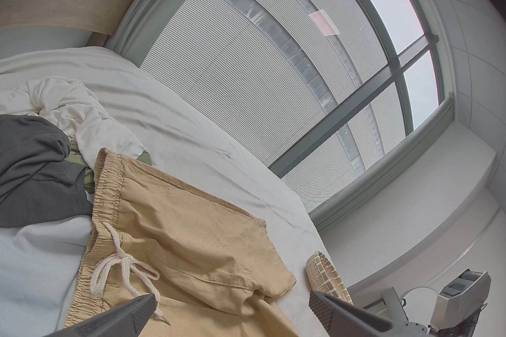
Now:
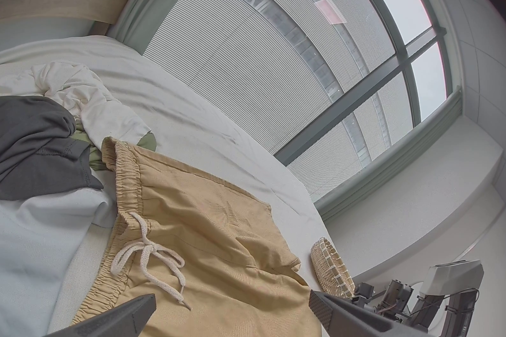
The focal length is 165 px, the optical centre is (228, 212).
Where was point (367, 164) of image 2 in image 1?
[361, 173]
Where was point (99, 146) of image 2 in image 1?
[93, 165]
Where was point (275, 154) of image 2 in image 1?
[270, 166]
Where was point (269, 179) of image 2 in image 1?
[264, 193]
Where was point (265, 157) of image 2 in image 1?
[260, 171]
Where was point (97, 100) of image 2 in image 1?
[92, 120]
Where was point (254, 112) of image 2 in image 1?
[249, 125]
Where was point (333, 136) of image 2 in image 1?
[327, 148]
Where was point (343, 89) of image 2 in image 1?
[337, 100]
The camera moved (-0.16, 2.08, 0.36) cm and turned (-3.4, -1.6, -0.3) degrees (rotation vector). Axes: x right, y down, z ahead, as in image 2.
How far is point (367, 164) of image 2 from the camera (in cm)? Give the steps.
Match in image 1: (361, 173)
Lens distortion: too large to triangulate
Depth by eye ≈ 140.5 cm
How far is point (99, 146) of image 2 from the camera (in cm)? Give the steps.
Match in image 1: (93, 165)
Lens distortion: too large to triangulate
Depth by eye ≈ 19.8 cm
